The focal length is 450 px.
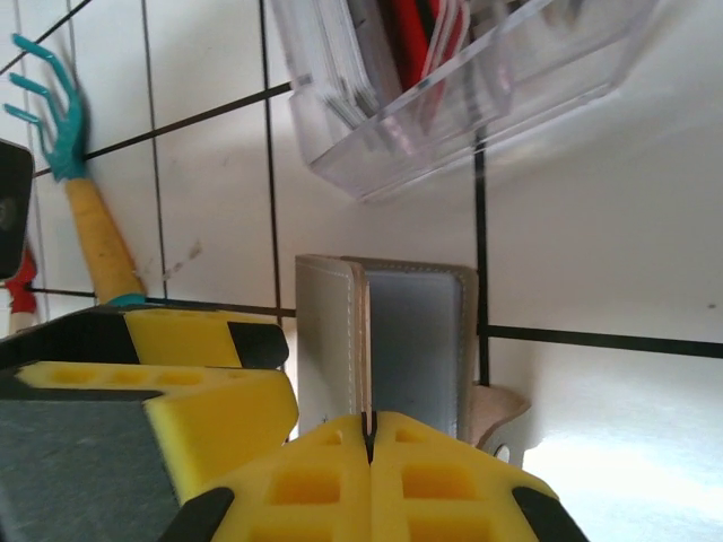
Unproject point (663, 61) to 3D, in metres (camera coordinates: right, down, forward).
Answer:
(0.078, -0.055, 0.114)

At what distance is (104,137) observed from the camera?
299 millimetres

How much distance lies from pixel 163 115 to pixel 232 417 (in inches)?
8.35

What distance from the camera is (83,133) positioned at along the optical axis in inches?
12.35

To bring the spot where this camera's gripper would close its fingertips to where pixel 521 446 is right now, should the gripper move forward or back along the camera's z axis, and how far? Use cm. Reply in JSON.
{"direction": "forward", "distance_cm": 5.2}

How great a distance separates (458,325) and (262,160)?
120 millimetres

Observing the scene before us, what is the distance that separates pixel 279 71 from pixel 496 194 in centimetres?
11.5

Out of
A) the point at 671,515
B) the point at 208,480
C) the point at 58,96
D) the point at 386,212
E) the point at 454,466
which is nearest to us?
the point at 454,466

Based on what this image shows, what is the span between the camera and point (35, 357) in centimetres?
13.6

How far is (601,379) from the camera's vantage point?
129 millimetres

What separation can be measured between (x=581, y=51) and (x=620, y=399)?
99 millimetres

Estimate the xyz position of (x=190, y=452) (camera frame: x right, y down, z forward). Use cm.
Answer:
(-3.6, 3.7, 9.4)

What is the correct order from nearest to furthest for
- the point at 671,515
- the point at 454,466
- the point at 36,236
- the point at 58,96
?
1. the point at 454,466
2. the point at 671,515
3. the point at 58,96
4. the point at 36,236

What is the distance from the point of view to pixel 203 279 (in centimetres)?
24.4

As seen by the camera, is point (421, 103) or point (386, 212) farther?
point (386, 212)

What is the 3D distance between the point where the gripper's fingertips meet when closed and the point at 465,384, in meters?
0.065

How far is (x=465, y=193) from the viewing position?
0.149m

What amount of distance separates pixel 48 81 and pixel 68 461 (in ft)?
1.201

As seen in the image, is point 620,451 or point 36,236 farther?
point 36,236

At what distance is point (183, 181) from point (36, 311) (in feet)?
0.871

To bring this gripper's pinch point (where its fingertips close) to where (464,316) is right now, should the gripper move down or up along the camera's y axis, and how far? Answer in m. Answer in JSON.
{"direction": "up", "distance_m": 0.021}

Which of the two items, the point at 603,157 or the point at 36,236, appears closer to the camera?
the point at 603,157

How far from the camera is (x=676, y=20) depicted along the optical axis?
0.112 meters

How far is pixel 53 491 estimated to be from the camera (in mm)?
89

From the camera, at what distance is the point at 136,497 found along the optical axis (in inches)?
3.65

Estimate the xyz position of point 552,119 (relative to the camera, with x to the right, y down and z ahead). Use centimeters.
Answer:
(5.7, -4.6, 13.1)

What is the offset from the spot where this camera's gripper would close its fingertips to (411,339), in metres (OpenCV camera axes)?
(0.015, -0.013, 0.059)
